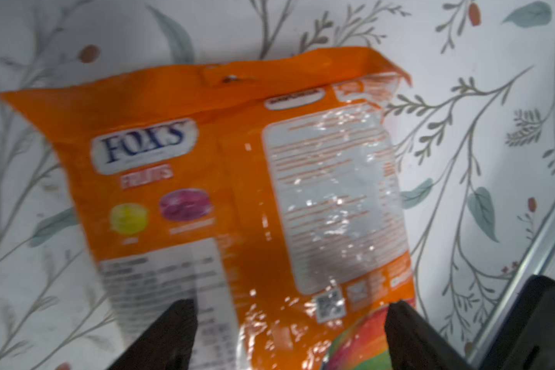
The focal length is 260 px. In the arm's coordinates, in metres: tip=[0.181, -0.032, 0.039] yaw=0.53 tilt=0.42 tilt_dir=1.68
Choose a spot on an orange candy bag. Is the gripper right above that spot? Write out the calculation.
Orange candy bag: at (228, 166)
Going straight down, the gripper lands at: (293, 305)
Offset right in the picture: about -0.024 m
Offset up in the picture: about 0.051 m
Picture right, in the arm's axes = (cos(yaw), sin(yaw)) = (cos(0.53), sin(0.53)) = (0.863, 0.506)
Picture up, in the arm's axes = (-sin(yaw), cos(yaw)) = (-0.506, 0.863)
Move = offset right * picture right + offset up * picture up = -0.024 * (0.863, 0.506) + 0.051 * (-0.506, 0.863) = (-0.047, 0.032) m
Goal = tip + move = (0.181, -0.032) + (-0.047, 0.032) = (0.134, 0.000) m
Length of the move = sqrt((-0.047)^2 + 0.032^2) = 0.057 m
Lined up (within 0.02 m)? 0.057 >= 0.02, so no
